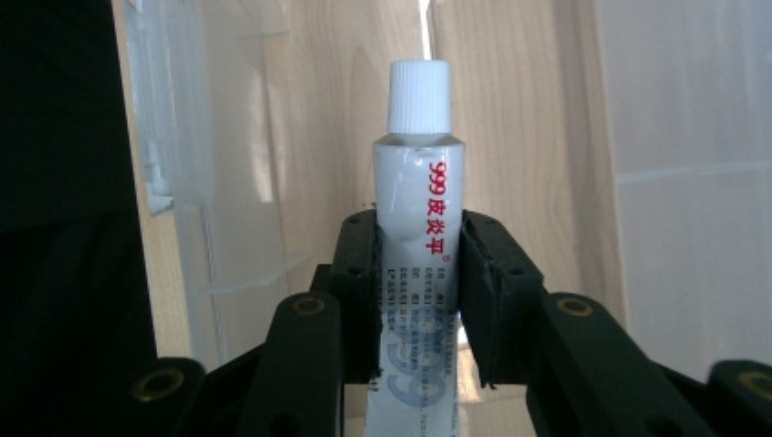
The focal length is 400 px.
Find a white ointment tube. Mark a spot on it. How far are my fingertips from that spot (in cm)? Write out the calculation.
Where the fingertips would meet: pixel (416, 248), depth ≈ 11.2 cm
White ointment tube: pixel (419, 152), depth ≈ 8.8 cm
Forward = object depth - fingertip depth = 8.8 - 11.2 = -2.4 cm
Right of the fingertips ≈ -0.1 cm
Down from the fingertips ≈ -2.3 cm
Straight-line distance = √(forward² + right² + down²) = √((-2.4)² + (-0.1)² + (-2.3)²) = 3.3 cm
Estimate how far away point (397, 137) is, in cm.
9.3
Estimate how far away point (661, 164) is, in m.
0.220
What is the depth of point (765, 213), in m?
0.223
